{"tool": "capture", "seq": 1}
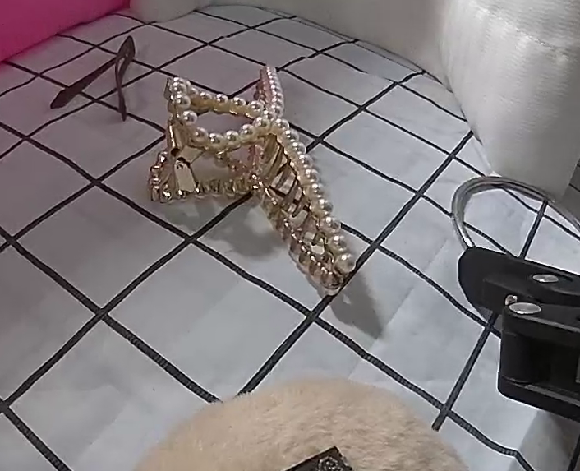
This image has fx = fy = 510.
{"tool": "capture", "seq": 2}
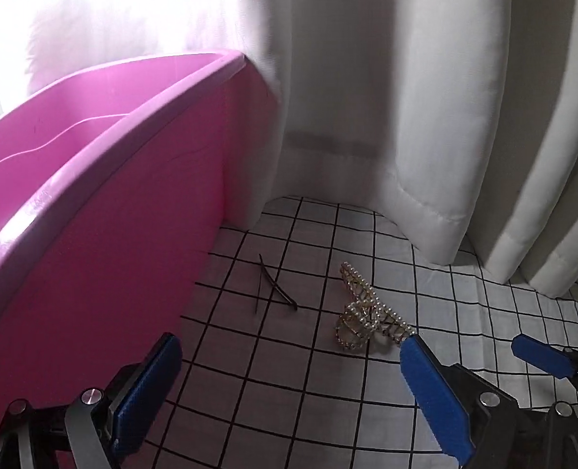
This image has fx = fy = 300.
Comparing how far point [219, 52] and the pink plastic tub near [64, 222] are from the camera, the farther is point [219, 52].
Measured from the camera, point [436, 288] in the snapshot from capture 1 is 16.2 centimeters away.
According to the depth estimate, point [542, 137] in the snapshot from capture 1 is 19.3 centimeters from the camera.
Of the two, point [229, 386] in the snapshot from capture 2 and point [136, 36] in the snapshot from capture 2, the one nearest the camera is point [229, 386] in the snapshot from capture 2.
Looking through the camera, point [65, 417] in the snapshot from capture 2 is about 5.1 centimeters away.
